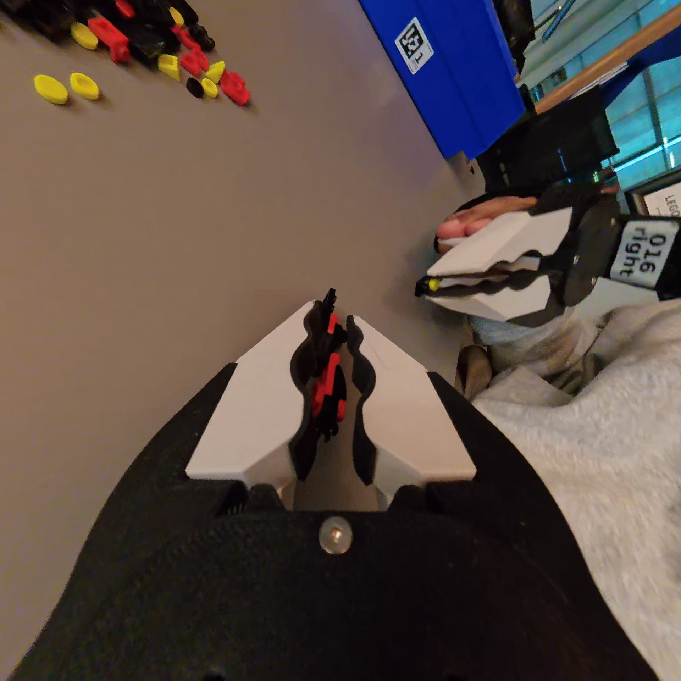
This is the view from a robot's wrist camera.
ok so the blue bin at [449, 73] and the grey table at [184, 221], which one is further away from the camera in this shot I think the blue bin.
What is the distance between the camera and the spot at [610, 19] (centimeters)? Its depth is about 403.6 centimeters.
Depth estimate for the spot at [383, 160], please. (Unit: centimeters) About 27.8 centimeters.
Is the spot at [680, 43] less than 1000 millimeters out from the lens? No
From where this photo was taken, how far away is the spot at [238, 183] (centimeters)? Looks like 14.9 centimeters.
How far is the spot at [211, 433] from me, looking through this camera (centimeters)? Somewhere near 7.3 centimeters.
